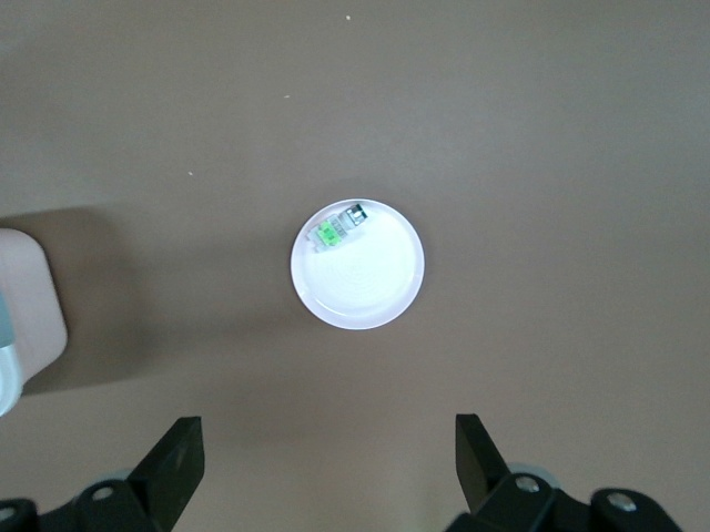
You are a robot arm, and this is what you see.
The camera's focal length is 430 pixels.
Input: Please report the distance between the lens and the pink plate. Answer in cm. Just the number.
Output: 61.7
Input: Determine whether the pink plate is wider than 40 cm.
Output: no
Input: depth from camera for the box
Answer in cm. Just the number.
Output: 52.9
